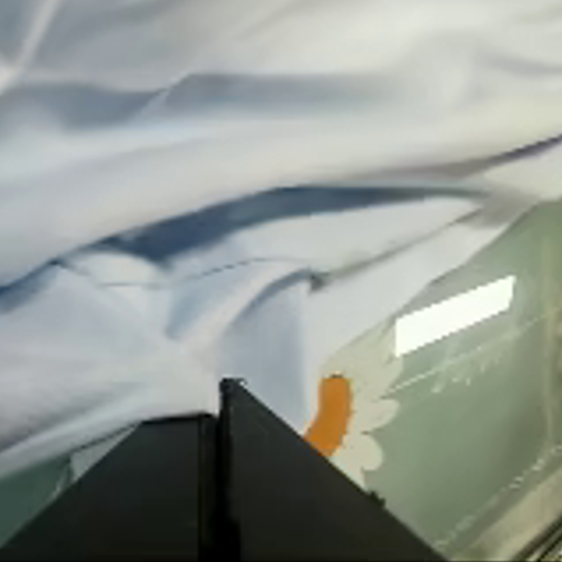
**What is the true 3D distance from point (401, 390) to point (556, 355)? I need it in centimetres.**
19.9

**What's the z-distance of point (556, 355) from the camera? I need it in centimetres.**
56.0

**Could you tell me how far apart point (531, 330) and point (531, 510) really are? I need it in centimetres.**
14.6

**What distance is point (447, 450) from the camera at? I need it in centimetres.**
45.8

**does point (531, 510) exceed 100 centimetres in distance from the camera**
No

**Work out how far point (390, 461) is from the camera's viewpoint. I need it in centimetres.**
41.0

